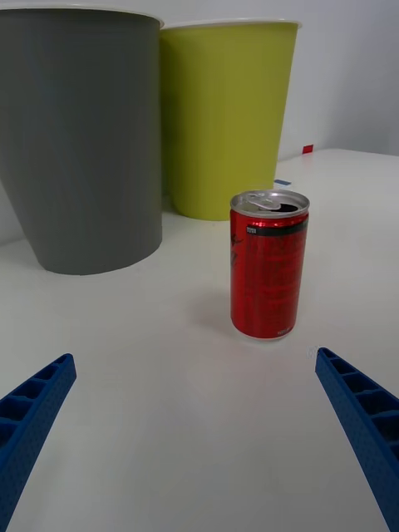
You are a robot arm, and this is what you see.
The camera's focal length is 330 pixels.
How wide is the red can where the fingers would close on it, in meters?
It measures about 0.048 metres.
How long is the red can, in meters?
0.107 metres.
